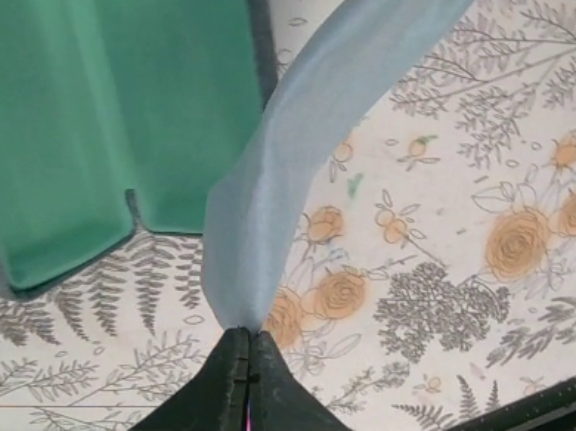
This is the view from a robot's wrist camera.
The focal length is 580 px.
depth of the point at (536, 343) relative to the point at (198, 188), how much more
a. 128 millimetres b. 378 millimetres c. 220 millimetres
a
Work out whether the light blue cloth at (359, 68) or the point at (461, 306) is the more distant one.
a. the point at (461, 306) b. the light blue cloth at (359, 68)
a
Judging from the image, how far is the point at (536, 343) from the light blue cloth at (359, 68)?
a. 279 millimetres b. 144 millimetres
a
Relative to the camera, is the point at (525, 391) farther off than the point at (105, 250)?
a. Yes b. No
a
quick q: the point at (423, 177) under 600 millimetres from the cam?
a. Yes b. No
a
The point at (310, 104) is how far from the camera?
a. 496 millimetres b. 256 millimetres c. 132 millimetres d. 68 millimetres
c
